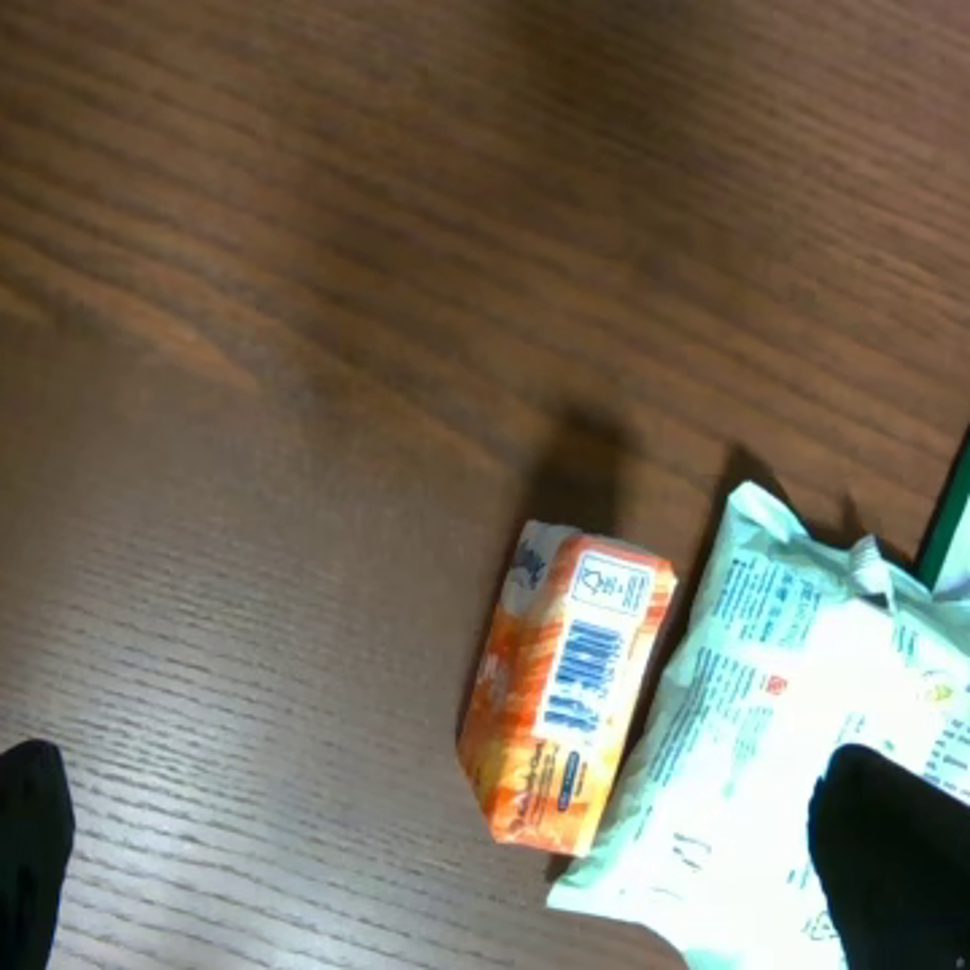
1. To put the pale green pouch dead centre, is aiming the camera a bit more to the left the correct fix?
no
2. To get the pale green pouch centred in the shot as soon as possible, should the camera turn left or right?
right
